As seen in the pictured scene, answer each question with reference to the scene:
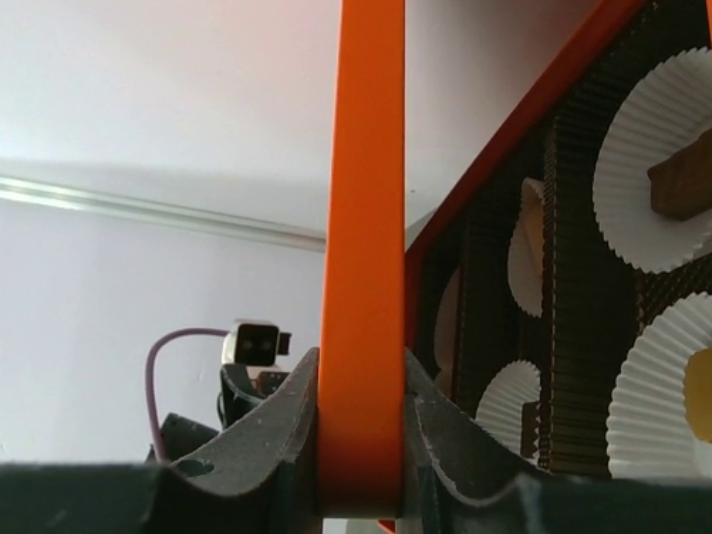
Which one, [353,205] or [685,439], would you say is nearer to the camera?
[353,205]

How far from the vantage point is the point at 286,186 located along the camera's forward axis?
0.63 meters

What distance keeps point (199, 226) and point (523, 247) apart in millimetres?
669

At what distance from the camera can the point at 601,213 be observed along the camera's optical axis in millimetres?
213

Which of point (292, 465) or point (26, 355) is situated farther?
point (26, 355)

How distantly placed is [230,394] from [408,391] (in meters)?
0.38

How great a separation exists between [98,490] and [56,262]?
3.048 feet

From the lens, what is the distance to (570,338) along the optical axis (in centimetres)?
20.8

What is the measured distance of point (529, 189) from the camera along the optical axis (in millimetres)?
281

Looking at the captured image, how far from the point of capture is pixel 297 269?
894 mm

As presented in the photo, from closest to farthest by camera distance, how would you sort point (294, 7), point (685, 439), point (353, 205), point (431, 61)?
point (353, 205) → point (685, 439) → point (294, 7) → point (431, 61)

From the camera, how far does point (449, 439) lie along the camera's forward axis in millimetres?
85

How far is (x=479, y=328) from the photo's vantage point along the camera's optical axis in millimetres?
308

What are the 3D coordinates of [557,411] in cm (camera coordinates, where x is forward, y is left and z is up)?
(19.9, -7.4, -5.3)

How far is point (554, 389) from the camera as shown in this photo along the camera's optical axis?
201 millimetres

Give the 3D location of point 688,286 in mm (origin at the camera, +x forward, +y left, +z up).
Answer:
(187, -115, -7)

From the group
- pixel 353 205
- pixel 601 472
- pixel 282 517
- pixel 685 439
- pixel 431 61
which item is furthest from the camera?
pixel 431 61

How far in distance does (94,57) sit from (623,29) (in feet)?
1.05

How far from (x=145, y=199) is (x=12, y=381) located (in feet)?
1.10

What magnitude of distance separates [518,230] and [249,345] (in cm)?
30.1

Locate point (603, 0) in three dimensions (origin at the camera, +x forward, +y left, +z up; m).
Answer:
(0.184, -0.083, 0.089)

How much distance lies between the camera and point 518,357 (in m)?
0.30

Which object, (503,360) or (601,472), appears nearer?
(601,472)
